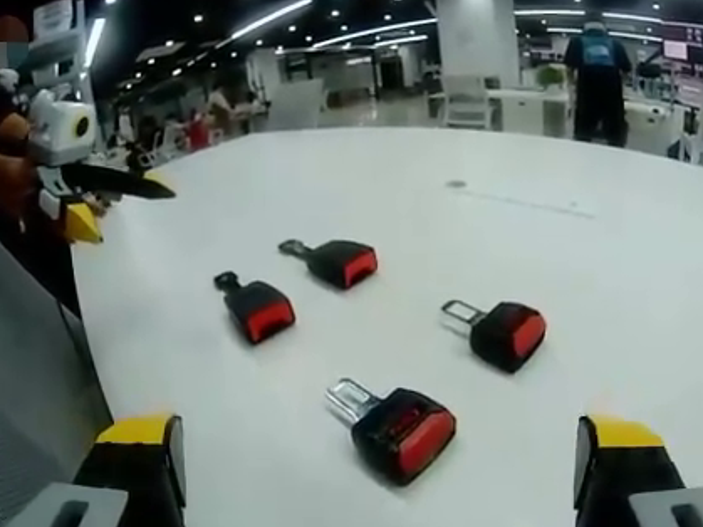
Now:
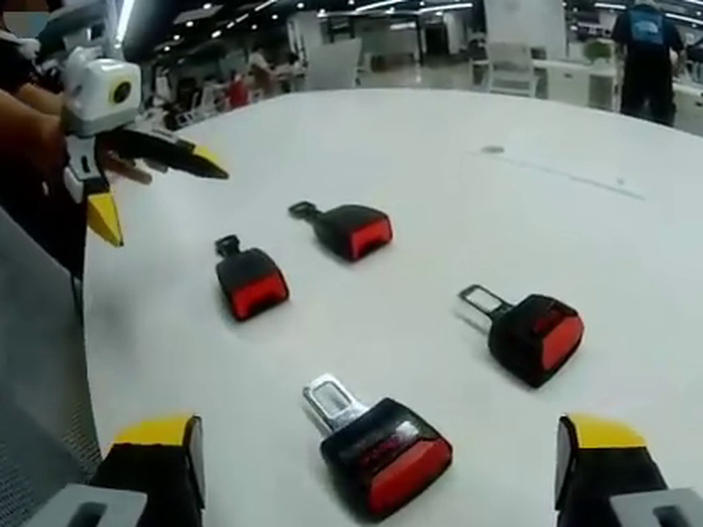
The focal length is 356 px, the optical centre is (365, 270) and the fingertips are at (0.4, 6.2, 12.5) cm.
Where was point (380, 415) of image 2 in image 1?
[395, 401]
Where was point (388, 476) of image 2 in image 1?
[412, 441]
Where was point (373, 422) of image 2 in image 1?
[391, 406]
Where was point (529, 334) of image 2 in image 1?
[502, 332]
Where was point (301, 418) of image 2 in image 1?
[325, 415]
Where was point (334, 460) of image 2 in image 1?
[363, 438]
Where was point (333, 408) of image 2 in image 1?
[353, 402]
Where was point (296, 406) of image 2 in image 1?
[319, 406]
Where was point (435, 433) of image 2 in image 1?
[442, 408]
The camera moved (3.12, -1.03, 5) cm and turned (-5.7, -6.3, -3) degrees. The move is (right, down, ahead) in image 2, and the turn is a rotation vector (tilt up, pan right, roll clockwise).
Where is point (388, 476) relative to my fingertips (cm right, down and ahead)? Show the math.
Match in image 1: (412, 441)
Lens distortion: too large to triangulate
Estimated depth ≈ 13.3 cm
Right of the camera ≈ 1.0 cm
Down from the camera ≈ 8.7 cm
From the fingertips = (right, down, depth) − fingertips = (1.0, 8.7, 13.3) − (0.4, 6.2, 12.5) = (0.6, 2.5, 0.8) cm
Between the fingers? no
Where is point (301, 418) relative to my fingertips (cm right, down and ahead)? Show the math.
Match in image 1: (325, 415)
Lens distortion: small
Corrected for the turn = (325, 415) rotated by (5.7, 6.3, 3) degrees = (359, 373)
Parallax in x = 359 − 301 = 58 px
Pixels from centre = 359 − 365 = -6 px
Depth = (focal length × move right − pixels from centre × move ahead) ÷ parallax = (356 × 3.12 − (-6) × 5) ÷ 58 = (1110.72 − (-30)) ÷ 58 = 1140.72 ÷ 58 = 19.7 cm
Right of the camera ≈ -3.8 cm
Down from the camera ≈ 8.8 cm
From the fingertips = (right, down, depth) − fingertips = (-3.8, 8.8, 19.7) − (0.4, 6.2, 12.5) = (-4.2, 2.6, 7.2) cm
Between the fingers? no
